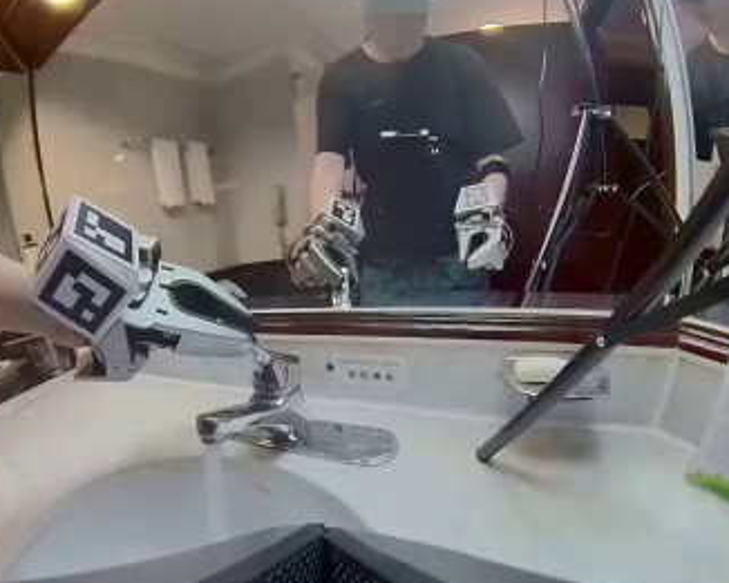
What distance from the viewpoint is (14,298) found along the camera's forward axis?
0.208 m

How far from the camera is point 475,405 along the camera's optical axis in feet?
1.264

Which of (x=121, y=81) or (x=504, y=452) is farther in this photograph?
(x=121, y=81)

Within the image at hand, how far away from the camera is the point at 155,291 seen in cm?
26.2

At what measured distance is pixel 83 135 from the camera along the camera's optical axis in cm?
119.3

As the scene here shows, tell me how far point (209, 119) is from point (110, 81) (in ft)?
2.073

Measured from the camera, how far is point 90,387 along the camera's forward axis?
588 millimetres

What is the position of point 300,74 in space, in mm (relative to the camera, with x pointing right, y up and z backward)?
(-338, 1266, -1830)

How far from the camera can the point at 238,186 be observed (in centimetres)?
200.5

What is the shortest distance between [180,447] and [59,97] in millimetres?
1673

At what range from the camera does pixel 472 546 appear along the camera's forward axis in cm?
21.1

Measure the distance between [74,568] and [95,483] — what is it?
13.5 cm

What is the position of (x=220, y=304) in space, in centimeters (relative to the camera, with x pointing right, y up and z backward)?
(-14.6, -1.1, -32.7)

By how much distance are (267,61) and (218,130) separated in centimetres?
50.3

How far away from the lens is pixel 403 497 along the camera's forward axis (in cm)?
27.3

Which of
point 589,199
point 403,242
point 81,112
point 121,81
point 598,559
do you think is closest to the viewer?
point 598,559

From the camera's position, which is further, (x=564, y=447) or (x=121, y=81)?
(x=121, y=81)

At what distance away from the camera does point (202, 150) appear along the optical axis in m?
1.761

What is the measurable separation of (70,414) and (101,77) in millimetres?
1647

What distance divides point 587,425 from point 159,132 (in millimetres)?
2060

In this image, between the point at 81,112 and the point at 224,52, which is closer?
the point at 81,112

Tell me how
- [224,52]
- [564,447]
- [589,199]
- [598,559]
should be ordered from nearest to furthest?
1. [598,559]
2. [564,447]
3. [589,199]
4. [224,52]

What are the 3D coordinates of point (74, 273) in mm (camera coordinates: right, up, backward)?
(-196, 20, -187)
